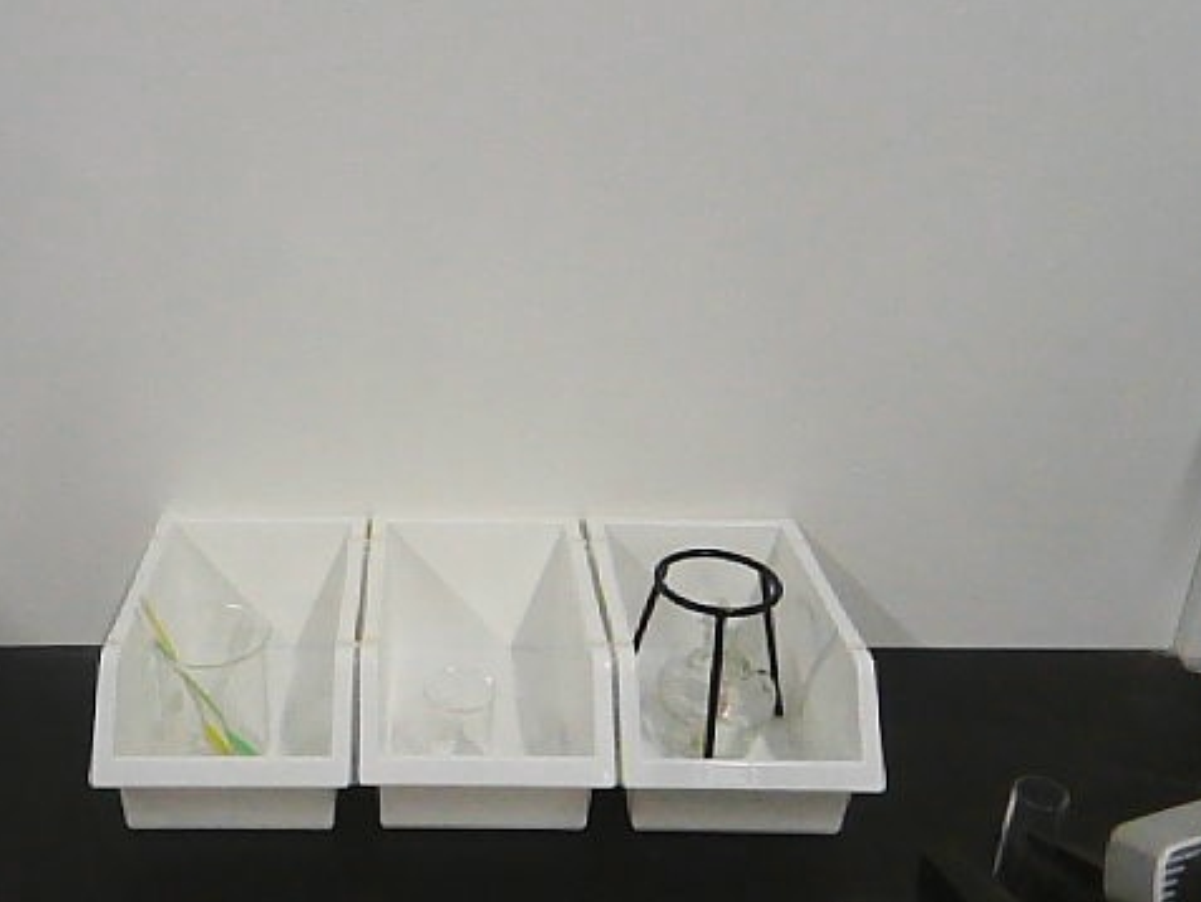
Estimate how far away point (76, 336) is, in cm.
86.1
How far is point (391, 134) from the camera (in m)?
0.810
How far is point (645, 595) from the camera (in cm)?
92.4
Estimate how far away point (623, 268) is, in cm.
84.2
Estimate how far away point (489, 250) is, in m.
0.840
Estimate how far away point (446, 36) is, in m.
0.783
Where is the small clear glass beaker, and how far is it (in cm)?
(456, 699), 88.4 cm
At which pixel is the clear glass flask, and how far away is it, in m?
(681, 656), 0.947 m
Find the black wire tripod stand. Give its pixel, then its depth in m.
(716, 583), 0.920 m
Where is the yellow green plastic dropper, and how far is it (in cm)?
(220, 729), 84.6 cm
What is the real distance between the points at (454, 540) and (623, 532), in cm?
12.4
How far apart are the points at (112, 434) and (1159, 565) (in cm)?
78.5
